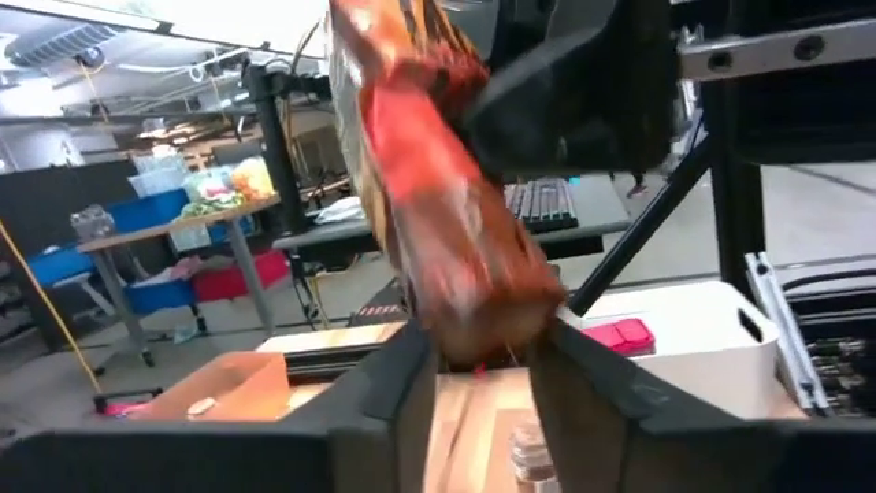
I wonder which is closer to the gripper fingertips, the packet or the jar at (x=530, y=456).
The packet
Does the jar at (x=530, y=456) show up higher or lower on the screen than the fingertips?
Lower
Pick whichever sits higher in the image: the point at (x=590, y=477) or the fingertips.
The fingertips
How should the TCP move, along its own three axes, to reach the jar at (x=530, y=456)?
59 mm to the right / 216 mm down / 176 mm forward
